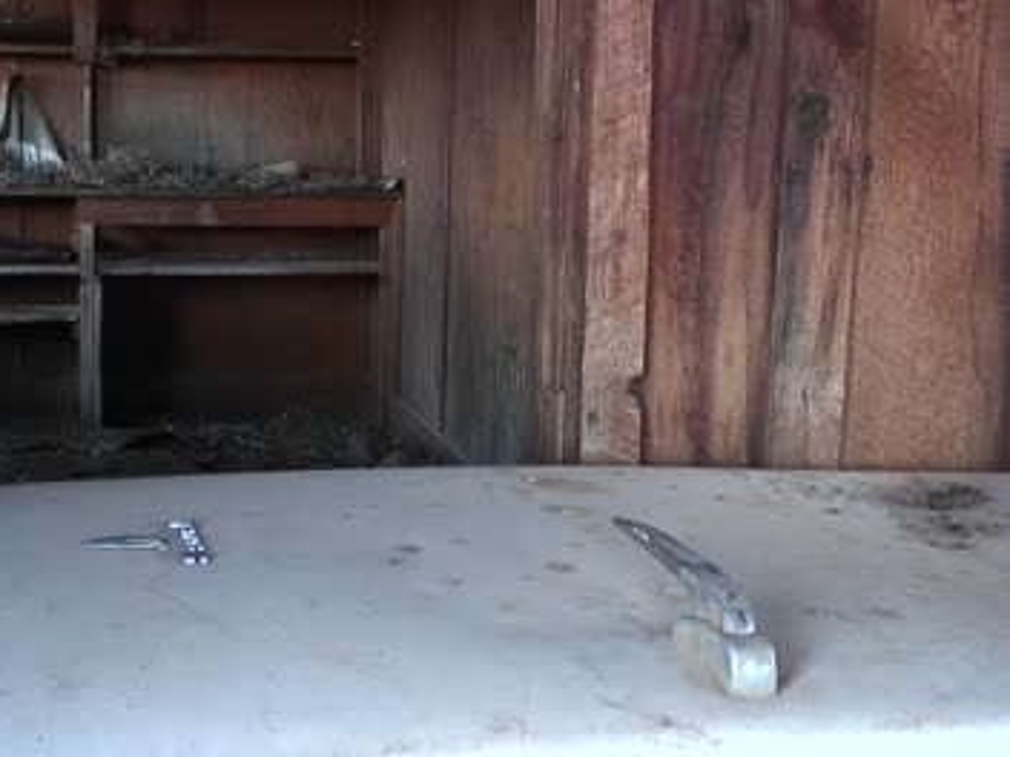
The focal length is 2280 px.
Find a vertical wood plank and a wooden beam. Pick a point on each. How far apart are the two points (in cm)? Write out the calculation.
Vertical wood plank: at (388, 311), depth ≈ 481.2 cm
Wooden beam: at (242, 210), depth ≈ 472.4 cm
Offset in the image plane ≈ 36.8 cm
Depth offset = 481.2 - 472.4 = 8.8 cm
Straight-line distance = sqrt(offset in the image plane^2 + depth offset^2) = sqrt(36.8^2 + 8.8^2) = 37.8 cm
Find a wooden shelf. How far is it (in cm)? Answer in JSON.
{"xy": [121, 193], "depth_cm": 471.2}
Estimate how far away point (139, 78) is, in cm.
513.6
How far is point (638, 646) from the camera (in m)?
2.244
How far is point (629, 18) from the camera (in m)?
2.652
